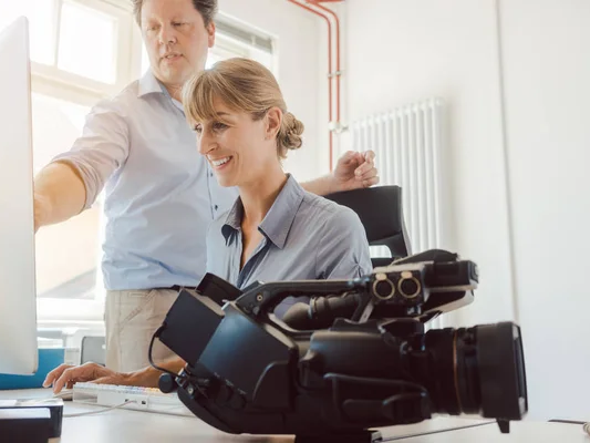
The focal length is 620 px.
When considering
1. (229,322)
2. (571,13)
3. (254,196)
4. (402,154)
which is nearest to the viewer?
(229,322)

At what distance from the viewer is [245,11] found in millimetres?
3259

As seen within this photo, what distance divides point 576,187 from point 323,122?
1.55 m

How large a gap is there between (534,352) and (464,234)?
2.00ft

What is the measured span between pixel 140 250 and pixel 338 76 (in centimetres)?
230

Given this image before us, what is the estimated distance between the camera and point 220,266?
4.35 ft

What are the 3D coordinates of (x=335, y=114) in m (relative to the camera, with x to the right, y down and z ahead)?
(0.23, -0.61, 3.52)

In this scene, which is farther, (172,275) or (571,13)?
(571,13)

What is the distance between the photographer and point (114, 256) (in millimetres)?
1563

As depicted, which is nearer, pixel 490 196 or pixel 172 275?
pixel 172 275

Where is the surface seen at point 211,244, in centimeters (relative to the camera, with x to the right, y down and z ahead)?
(-19, 5, 140)

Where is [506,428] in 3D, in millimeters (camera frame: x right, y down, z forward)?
(179, 175, 518)

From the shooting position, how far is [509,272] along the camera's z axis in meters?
2.62

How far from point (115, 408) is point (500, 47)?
8.11 feet

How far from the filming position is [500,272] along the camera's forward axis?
105 inches

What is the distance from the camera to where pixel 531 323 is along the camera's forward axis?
2.56 m

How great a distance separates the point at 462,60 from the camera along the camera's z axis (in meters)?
2.95

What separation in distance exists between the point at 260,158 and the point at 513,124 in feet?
5.88

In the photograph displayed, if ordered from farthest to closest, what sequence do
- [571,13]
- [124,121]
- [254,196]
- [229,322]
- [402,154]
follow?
[402,154]
[571,13]
[124,121]
[254,196]
[229,322]

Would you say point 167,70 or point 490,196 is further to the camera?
point 490,196

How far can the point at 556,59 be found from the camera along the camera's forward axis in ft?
8.53

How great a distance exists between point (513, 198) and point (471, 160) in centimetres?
29

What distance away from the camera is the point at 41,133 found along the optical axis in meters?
2.64
